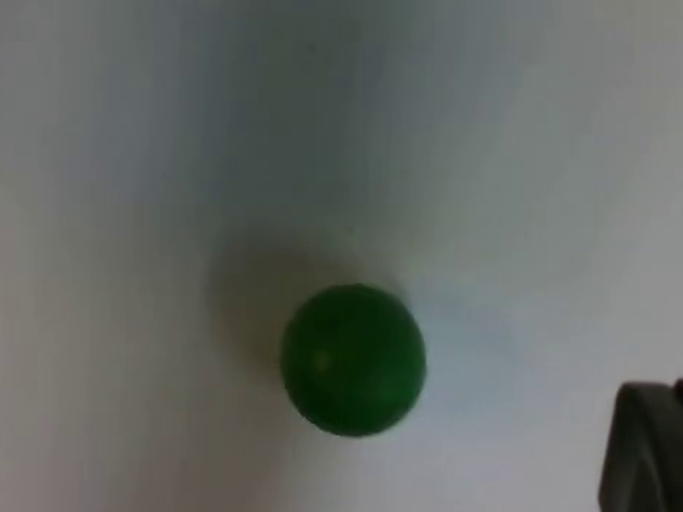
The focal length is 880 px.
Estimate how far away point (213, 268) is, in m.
0.281
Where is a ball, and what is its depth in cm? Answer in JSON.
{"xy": [352, 356], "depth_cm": 24.5}
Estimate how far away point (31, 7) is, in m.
0.277
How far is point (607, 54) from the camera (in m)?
0.280
